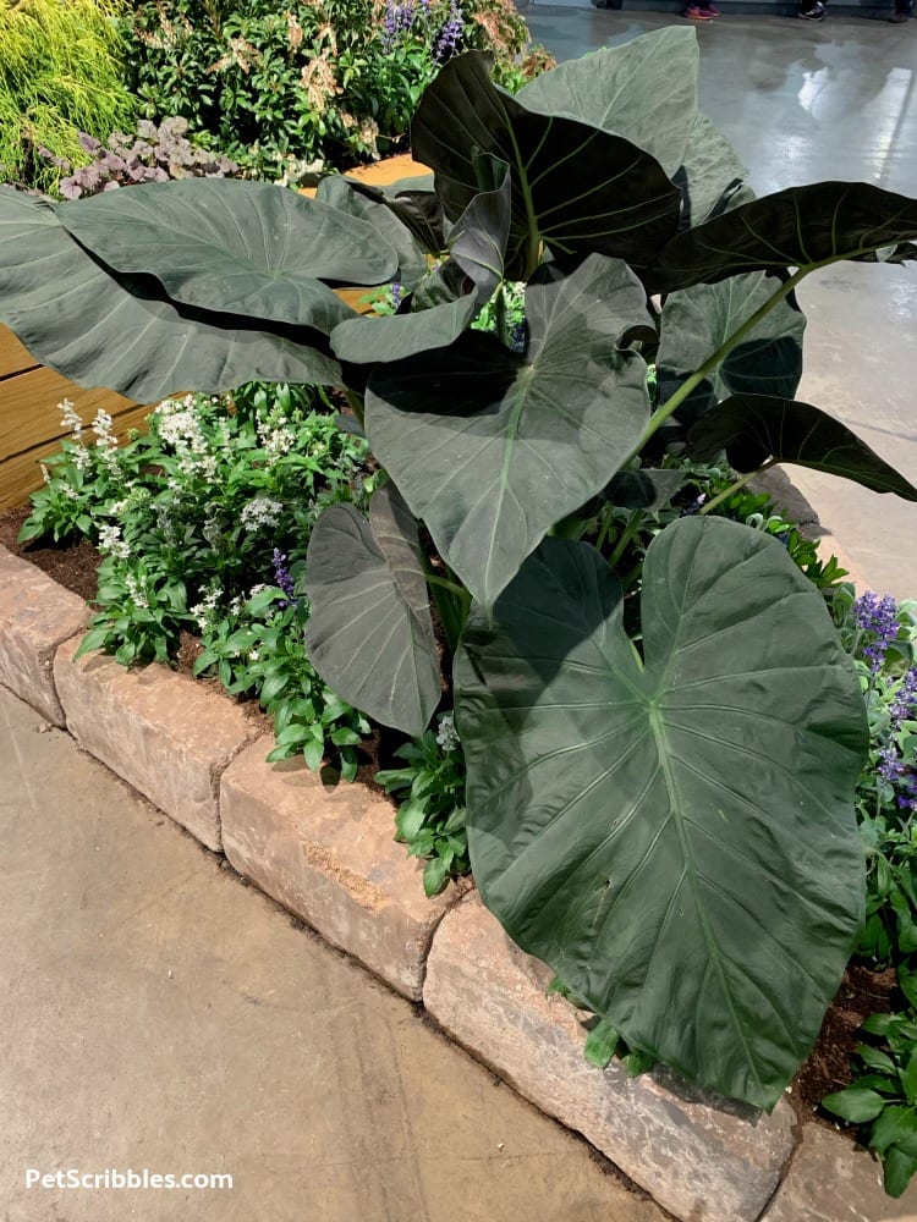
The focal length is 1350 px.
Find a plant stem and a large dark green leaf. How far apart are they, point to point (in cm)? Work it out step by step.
Plant stem: pixel (710, 364), depth ≈ 127.3 cm
Large dark green leaf: pixel (671, 797), depth ≈ 110.1 cm
Offset in the image plane ≈ 39.1 cm
Depth offset = 127.3 − 110.1 = 17.2 cm
Total distance = √(offset in the image plane² + depth offset²) = √(39.1² + 17.2²) = 42.7 cm
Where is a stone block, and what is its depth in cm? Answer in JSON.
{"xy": [330, 863], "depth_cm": 138.7}
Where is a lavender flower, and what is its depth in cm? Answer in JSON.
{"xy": [877, 626], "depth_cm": 150.8}
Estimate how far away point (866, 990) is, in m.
1.285
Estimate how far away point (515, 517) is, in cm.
102.5
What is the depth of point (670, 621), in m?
1.147
